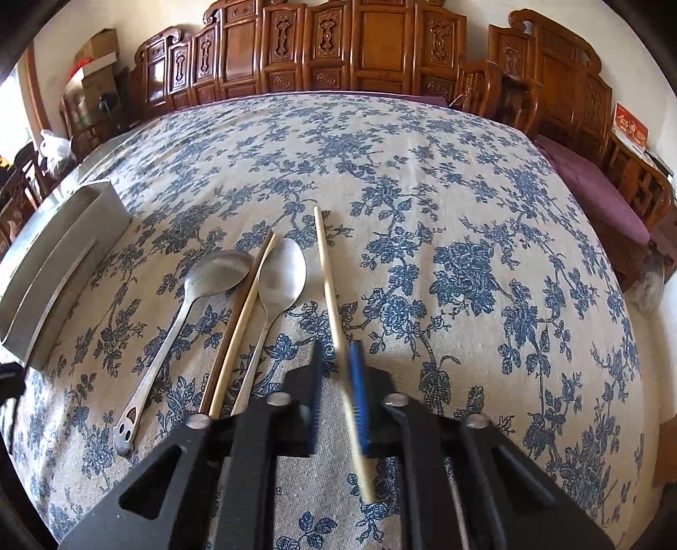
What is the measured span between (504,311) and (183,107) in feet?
5.82

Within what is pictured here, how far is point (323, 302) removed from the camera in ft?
0.49

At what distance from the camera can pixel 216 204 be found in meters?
0.21

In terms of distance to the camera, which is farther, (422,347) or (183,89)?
(183,89)

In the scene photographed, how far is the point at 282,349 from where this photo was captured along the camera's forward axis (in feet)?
0.44

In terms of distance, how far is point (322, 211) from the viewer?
0.20m

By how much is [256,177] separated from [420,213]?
16.2cm

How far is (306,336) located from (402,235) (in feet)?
0.32

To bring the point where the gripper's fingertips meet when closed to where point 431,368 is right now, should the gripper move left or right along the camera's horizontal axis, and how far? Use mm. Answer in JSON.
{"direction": "right", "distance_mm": 47}

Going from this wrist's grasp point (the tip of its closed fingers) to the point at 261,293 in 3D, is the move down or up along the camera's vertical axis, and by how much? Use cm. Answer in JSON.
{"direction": "up", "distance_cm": 3.2}

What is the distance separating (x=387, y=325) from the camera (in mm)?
139

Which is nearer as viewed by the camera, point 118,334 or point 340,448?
point 340,448

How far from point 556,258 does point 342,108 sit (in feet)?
1.29

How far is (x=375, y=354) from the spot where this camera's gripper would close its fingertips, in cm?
1.9

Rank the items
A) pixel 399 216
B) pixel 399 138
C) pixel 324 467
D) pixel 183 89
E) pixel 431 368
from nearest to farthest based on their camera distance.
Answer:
pixel 324 467 → pixel 431 368 → pixel 399 216 → pixel 399 138 → pixel 183 89

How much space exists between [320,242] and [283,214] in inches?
1.89

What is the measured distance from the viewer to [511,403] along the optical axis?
107 mm

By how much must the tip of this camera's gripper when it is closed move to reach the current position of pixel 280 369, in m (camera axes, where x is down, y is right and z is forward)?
(0.006, -0.030, -0.003)

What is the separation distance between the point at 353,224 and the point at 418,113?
340 mm

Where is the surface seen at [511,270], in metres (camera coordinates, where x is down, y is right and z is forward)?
(-0.011, 0.128, 0.160)

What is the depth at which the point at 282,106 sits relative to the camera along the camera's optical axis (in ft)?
1.32

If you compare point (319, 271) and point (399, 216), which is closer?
point (319, 271)

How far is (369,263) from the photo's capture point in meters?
0.17

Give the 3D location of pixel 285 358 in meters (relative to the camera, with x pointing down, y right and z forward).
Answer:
(0.038, -0.027, 0.130)

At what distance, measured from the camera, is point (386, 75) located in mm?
819

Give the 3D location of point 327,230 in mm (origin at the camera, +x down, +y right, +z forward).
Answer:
(-40, -7, 185)

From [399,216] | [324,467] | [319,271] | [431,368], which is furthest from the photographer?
[399,216]
